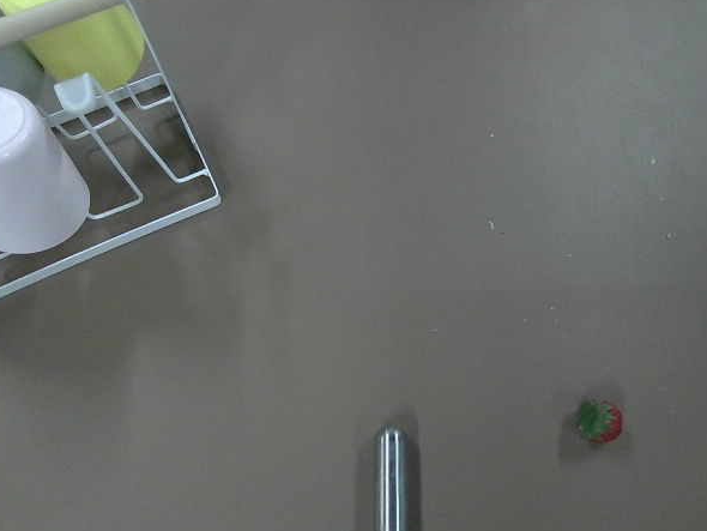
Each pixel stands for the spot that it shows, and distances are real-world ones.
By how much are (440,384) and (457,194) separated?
164 millimetres

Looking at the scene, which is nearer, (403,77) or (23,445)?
(23,445)

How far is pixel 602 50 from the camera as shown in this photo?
0.54 meters

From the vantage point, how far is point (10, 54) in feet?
1.21

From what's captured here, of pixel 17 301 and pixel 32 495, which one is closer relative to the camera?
pixel 32 495

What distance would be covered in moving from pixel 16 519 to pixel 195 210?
26.1 centimetres

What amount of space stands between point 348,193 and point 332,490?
0.24 m

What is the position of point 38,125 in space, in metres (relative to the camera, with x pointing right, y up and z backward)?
(-0.179, 0.080, -0.317)

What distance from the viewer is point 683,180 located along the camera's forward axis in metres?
0.50

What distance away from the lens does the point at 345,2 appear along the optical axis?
1.784 ft

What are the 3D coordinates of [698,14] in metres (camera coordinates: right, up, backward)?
(0.346, 0.252, -0.562)

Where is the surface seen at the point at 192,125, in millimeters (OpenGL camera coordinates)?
(-142, 124, -493)

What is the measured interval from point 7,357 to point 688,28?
68.4 centimetres

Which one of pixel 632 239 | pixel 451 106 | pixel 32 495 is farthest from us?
pixel 451 106

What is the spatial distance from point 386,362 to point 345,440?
2.62 inches

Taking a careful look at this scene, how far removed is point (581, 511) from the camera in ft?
1.34

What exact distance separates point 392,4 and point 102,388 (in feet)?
1.43

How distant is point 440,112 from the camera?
511mm

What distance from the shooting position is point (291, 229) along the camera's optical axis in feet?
1.53

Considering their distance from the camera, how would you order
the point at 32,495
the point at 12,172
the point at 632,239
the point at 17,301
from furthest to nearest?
the point at 632,239
the point at 17,301
the point at 32,495
the point at 12,172

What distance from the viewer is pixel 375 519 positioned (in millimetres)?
398

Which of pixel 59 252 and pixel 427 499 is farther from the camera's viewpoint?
pixel 59 252

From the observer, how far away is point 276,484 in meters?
0.40
